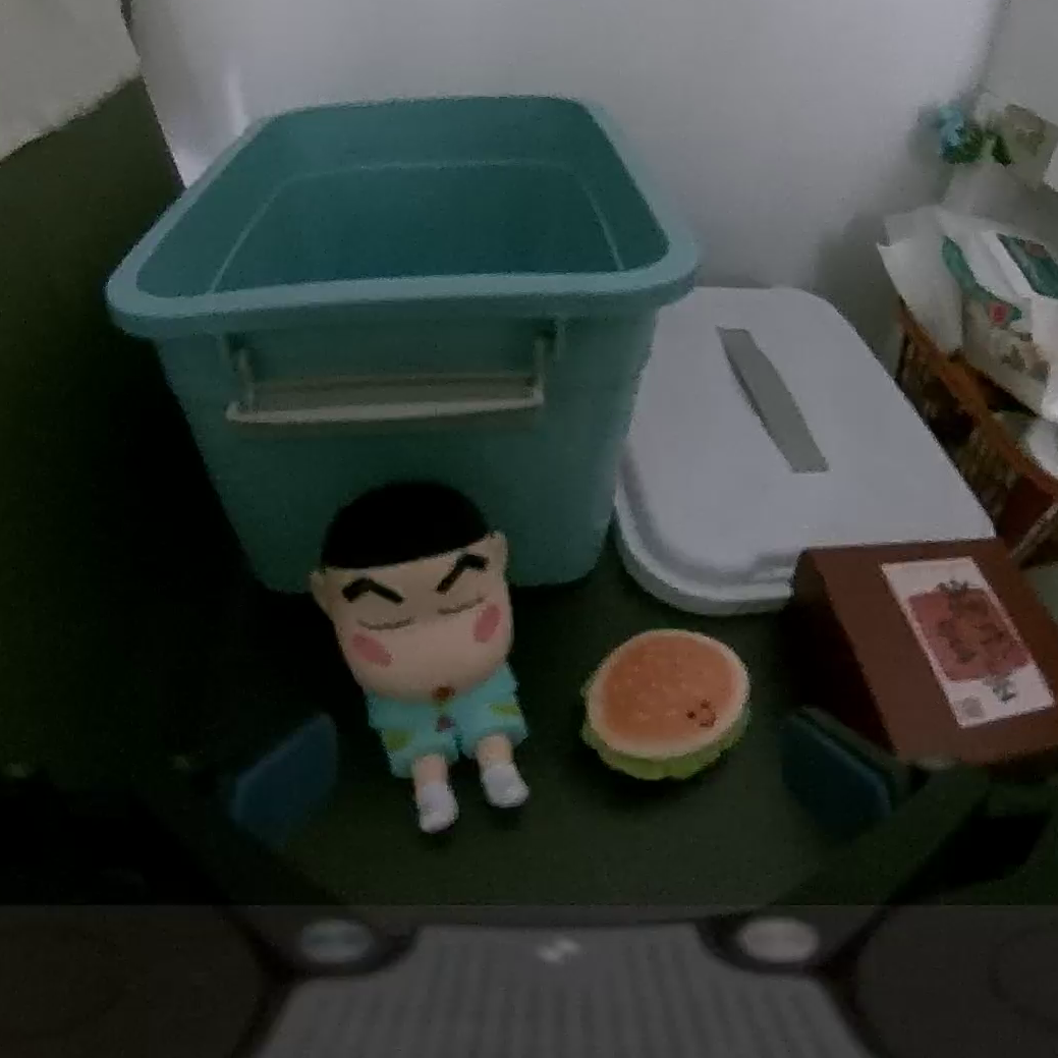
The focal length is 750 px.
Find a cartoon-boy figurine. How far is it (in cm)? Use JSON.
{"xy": [426, 636], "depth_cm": 22.1}
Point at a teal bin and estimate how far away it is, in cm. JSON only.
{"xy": [401, 311], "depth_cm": 19.8}
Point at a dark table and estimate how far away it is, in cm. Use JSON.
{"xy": [4, 454], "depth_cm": 21.0}
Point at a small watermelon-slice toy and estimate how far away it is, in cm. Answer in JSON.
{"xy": [666, 703], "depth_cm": 24.8}
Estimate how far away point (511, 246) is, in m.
0.438
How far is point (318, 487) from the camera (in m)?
0.253
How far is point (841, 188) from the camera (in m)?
0.504
